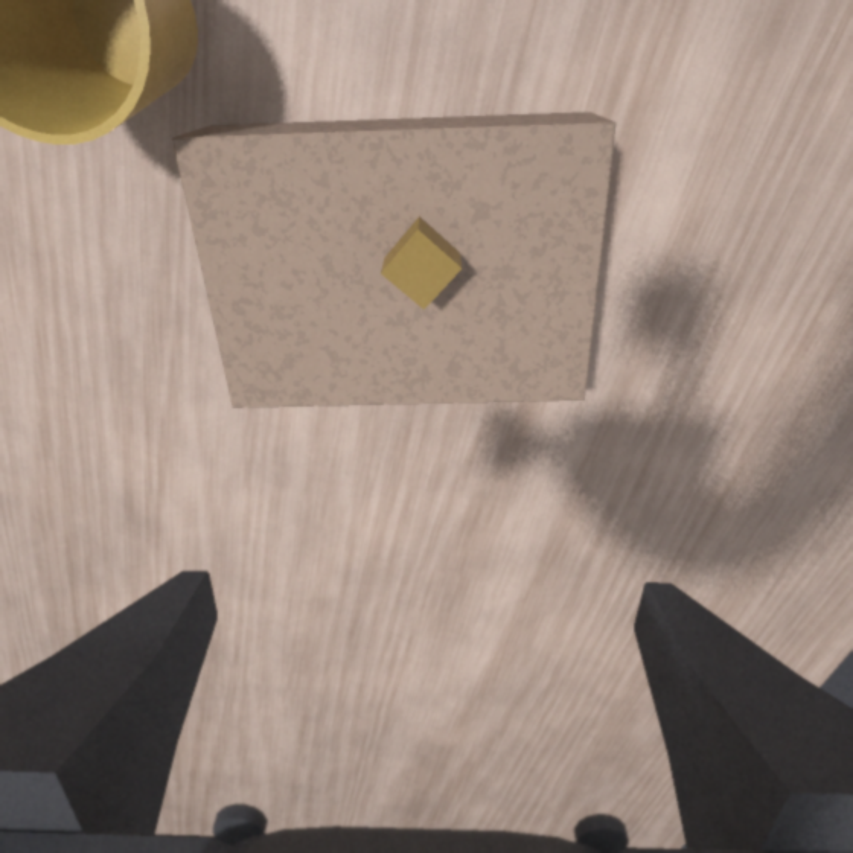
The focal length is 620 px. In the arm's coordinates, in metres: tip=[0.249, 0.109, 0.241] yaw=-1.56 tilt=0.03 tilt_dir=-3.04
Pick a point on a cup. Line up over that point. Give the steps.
Cup: pixel (89, 63)
Going straight down, the gripper lands at: (432, 300)
Offset right in the picture ~ -0.142 m
Offset up in the picture ~ 0.077 m
Picture right, in the arm's axes = (cos(yaw), sin(yaw)) = (cos(-1.56), sin(-1.56)) = (0.011, -1.000)
Picture up, in the arm's axes = (-sin(yaw), cos(yaw)) = (1.000, 0.011)
Move = offset right * picture right + offset up * picture up = -0.142 * (0.011, -1.000) + 0.077 * (1.000, 0.011) = (0.075, 0.143) m
Target = tip + move = (0.249, 0.109) + (0.075, 0.143) = (0.324, 0.252) m
Distance to move = sqrt(0.075**2 + 0.143**2) = 0.161 m
Lined up before moving (within 0.02 m)? 0.161 >= 0.02, so no
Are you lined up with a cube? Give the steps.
Cube: pixel (421, 264)
Going straight down, the gripper lands at: (432, 300)
Offset right in the picture ~ -0.004 m
Offset up in the picture ~ 0.014 m
Picture right, in the arm's axes = (cos(yaw), sin(yaw)) = (cos(-1.56), sin(-1.56)) = (0.011, -1.000)
Picture up, in the arm's axes = (-sin(yaw), cos(yaw)) = (1.000, 0.011)
Move = offset right * picture right + offset up * picture up = -0.004 * (0.011, -1.000) + 0.014 * (1.000, 0.011) = (0.014, 0.004) m
Target = tip + move = (0.249, 0.109) + (0.014, 0.004) = (0.263, 0.113) m
Distance to move = sqrt(0.014**2 + 0.004**2) = 0.015 m
Lined up (within 0.02 m)? 0.015 < 0.02, so yes
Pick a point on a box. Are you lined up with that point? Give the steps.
Box: pixel (334, 230)
Going straight down, the gripper lands at: (432, 300)
Offset right in the picture ~ -0.040 m
Offset up in the picture ~ 0.020 m
Picture right, in the arm's axes = (cos(yaw), sin(yaw)) = (cos(-1.56), sin(-1.56)) = (0.011, -1.000)
Picture up, in the arm's axes = (-sin(yaw), cos(yaw)) = (1.000, 0.011)
Move = offset right * picture right + offset up * picture up = -0.040 * (0.011, -1.000) + 0.020 * (1.000, 0.011) = (0.020, 0.040) m
Target = tip + move = (0.249, 0.109) + (0.020, 0.040) = (0.269, 0.149) m
Distance to move = sqrt(0.020**2 + 0.040**2) = 0.045 m
Lined up (within 0.02 m)? 0.045 >= 0.02, so no
